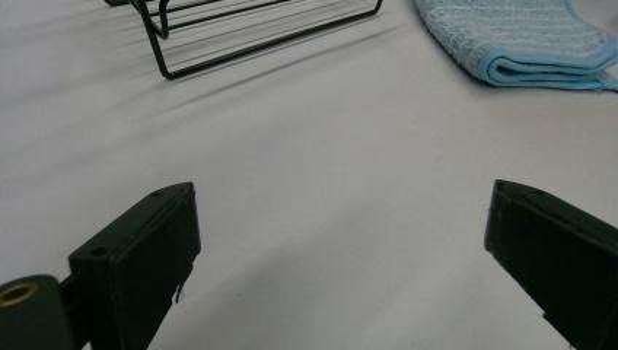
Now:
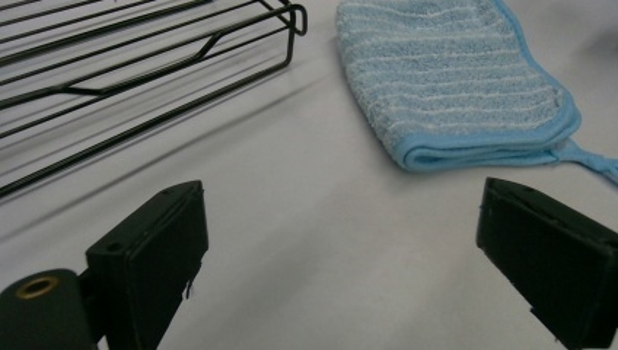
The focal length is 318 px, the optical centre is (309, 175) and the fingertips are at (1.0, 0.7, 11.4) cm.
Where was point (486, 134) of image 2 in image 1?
[549, 56]
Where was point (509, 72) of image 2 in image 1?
[559, 22]
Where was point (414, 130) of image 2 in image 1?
[495, 46]
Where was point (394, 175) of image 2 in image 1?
[474, 88]
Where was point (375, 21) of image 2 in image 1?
out of view
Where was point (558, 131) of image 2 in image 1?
[606, 60]
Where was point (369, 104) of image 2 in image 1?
[452, 35]
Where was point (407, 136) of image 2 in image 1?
[491, 49]
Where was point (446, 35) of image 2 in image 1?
out of view
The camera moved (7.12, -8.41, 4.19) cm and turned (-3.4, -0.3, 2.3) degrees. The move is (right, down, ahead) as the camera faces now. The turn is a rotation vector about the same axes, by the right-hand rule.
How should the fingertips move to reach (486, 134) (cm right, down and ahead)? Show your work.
In image 1: (549, 56)
Lens distortion: small
Without the rotation = (549, 56) rotated by (3.4, 0.3, -2.3) degrees = (552, 23)
Shift in y = 23 - 134 = -111 px
Pixels from centre = 23 - 175 = -152 px
Depth = (focal length * move down - pixels from centre * move ahead) / shift = (318 * (-8.41) - (-152) * 4.19) / (-111) = (-2674.38 - (-636.88)) / (-111) = -2037.5 / (-111) = 18.4 cm
Right of the camera = (x - centre x) * depth / focal length = (486 - 309) * 18.4 / 318 = 10.2 cm
Down from the camera = (y - centre y) * depth / focal length = (134 - 175) * 18.4 / 318 = -2.4 cm
Offset = (right, down, depth) - fingertips = (10.2, -2.4, 18.4) - (1.0, 0.7, 11.4) = (9.2, -3.1, 7.0) cm
Between the fingers? no
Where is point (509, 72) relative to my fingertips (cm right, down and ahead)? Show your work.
In image 1: (559, 22)
Lens distortion: small
Without the rotation = (559, 22) rotated by (3.4, 0.3, -2.3) degrees = (563, -13)
Shift in y = -13 - 72 = -85 px
Pixels from centre = -13 - 175 = -188 px
Depth = (focal length * move down - pixels from centre * move ahead) / shift = (318 * (-8.41) - (-188) * 4.19) / (-85) = (-2674.38 - (-787.72)) / (-85) = -1886.66 / (-85) = 22.2 cm
Right of the camera ~ 14.2 cm
Down from the camera ~ -7.3 cm
Offset = (right, down, depth) - fingertips = (14.2, -7.3, 22.2) - (1.0, 0.7, 11.4) = (13.2, -8.0, 10.8) cm
Between the fingers? no
